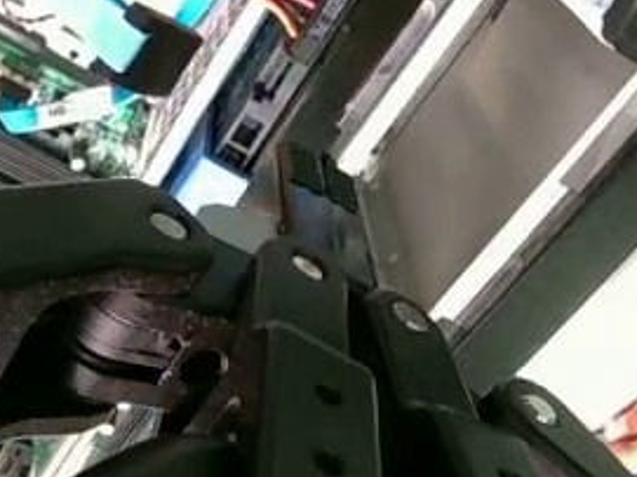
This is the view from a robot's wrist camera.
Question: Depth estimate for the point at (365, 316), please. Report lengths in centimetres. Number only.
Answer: 13.0

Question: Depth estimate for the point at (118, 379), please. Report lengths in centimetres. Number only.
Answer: 11.0

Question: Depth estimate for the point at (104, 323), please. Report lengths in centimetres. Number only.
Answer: 10.8

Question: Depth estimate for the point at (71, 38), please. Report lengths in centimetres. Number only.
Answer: 36.4

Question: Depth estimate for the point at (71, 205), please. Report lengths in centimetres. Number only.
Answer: 10.5

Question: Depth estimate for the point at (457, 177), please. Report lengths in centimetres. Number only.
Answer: 32.7

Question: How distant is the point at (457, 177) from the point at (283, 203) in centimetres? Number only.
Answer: 19.0

